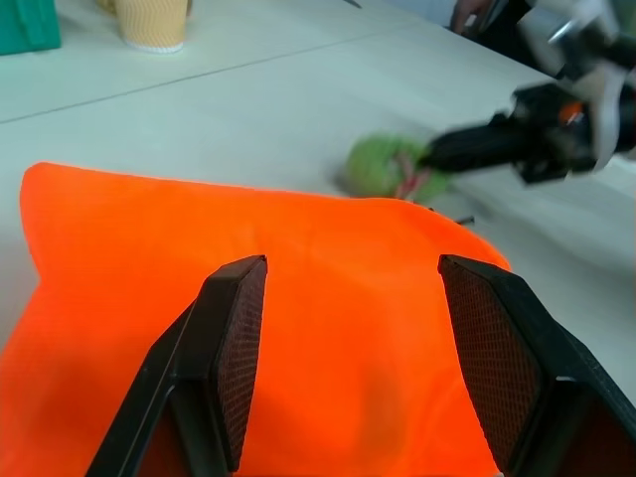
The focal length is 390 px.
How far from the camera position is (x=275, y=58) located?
1.357 feet

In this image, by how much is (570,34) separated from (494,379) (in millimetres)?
224

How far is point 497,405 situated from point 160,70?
0.363 meters

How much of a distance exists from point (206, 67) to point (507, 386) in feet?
1.227

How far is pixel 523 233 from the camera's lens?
29.0 cm

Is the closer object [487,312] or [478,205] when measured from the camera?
[487,312]

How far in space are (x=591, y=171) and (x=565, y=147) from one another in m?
0.023

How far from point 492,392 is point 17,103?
325 mm

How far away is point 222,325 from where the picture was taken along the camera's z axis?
67 mm

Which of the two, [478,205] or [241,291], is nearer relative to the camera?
[241,291]

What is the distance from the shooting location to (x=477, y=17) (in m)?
0.900

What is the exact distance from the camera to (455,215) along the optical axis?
0.282 metres

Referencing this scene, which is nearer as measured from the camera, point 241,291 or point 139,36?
point 241,291

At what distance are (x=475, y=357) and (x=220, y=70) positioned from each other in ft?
1.181

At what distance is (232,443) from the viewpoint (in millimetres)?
67

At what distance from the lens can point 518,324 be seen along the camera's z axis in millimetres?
66

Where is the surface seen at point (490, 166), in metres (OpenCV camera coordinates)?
(0.115, -0.049, 0.260)

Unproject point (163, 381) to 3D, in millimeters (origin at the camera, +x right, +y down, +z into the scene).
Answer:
(-24, 22, 60)

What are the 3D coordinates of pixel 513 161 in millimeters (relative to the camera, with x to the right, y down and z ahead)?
(130, -52, 258)

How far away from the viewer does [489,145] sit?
0.251 m

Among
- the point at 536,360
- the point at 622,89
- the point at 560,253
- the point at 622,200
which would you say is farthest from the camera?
the point at 622,200

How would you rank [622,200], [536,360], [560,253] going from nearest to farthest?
[536,360]
[560,253]
[622,200]

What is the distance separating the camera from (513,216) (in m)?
0.302
